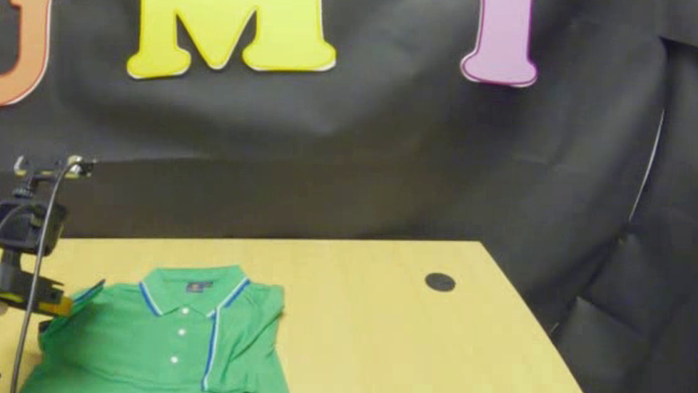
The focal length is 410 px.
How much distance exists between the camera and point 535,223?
0.802 metres

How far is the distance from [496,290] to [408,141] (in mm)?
336

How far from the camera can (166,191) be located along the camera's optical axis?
0.690m

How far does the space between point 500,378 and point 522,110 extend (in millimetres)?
534

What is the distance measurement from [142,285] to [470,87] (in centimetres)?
68.0

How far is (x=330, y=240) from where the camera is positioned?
784 millimetres

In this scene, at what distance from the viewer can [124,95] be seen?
0.610 meters

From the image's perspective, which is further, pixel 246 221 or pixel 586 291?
pixel 586 291

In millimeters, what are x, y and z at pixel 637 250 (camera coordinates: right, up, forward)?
(675, -97, 741)

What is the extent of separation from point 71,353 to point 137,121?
454 mm

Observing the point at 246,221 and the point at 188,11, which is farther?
the point at 246,221

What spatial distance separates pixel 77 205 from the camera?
0.664 metres

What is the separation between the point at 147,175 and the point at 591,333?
108.9cm

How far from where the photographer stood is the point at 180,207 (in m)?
0.708

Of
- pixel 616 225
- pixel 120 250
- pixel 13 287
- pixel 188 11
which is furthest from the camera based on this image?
pixel 616 225

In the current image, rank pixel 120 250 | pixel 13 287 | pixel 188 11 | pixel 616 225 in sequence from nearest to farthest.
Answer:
1. pixel 13 287
2. pixel 188 11
3. pixel 120 250
4. pixel 616 225

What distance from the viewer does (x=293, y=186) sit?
725 millimetres

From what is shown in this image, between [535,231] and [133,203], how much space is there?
2.719ft

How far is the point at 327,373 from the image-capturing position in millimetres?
443

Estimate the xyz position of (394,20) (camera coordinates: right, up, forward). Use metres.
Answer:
(0.086, 0.346, 0.625)

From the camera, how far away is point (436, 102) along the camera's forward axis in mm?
687

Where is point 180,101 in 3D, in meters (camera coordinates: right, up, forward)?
(-0.281, 0.196, 0.632)
